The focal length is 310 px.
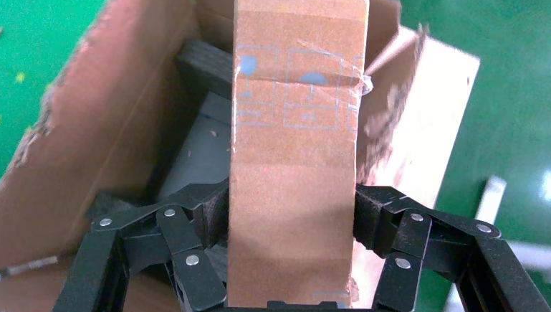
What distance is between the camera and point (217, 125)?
0.569 m

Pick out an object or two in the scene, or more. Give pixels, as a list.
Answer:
- box [296, 128]

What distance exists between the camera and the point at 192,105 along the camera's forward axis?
0.542 meters

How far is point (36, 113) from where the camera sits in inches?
17.91

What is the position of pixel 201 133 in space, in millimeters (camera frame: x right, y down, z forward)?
(-135, -40, 567)

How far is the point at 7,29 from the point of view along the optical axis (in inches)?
18.34

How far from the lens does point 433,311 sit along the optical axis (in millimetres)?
451

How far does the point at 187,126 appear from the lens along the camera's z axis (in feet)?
1.824

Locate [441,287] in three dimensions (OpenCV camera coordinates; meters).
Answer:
(0.241, 0.192, 0.454)

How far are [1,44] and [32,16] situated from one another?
0.063 meters

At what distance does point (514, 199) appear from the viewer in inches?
18.45

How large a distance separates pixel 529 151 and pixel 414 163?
0.593ft

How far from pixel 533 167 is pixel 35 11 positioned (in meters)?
0.796

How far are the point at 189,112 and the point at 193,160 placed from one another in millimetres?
86

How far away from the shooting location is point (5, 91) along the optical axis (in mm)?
456
